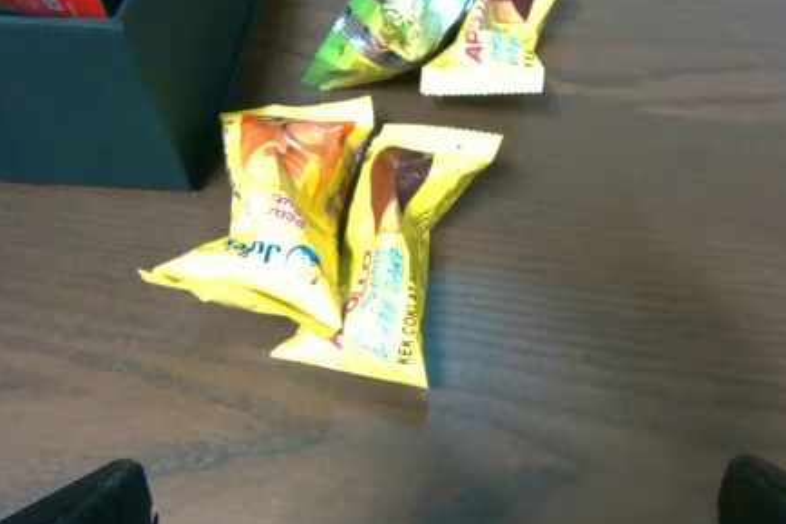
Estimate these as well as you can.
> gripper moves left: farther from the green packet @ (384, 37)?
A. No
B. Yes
A
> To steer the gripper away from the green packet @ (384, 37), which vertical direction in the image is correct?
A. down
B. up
A
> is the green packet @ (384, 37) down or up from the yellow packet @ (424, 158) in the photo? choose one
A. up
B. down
A
